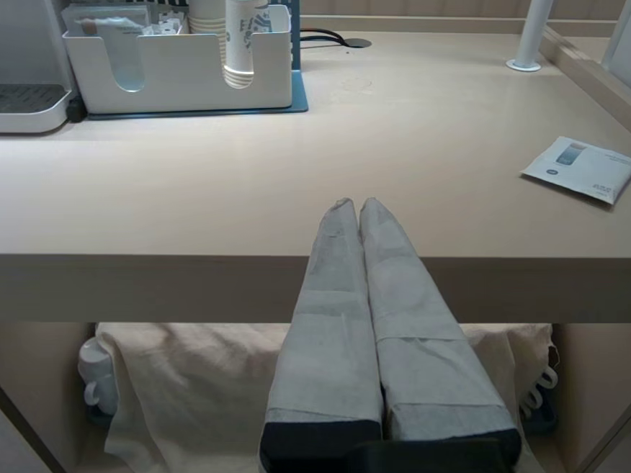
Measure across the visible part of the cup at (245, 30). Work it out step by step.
Physical size: about 5.6 cm
Endpoints: (226, 31), (271, 30)
Apparent size = sqrt((271 - 226)^2 + (31 - 30)^2) = 45 px
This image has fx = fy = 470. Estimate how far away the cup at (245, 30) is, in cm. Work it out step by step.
Distance = focal length * physical size / apparent size = 470 * 5.6 / 45 = 58.5 cm
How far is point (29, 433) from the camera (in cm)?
64.0
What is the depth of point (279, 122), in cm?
62.5
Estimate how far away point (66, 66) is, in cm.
60.1
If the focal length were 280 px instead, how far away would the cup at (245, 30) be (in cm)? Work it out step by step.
Distance = focal length * physical size / apparent size = 280 * 5.6 / 45 = 34.8 cm
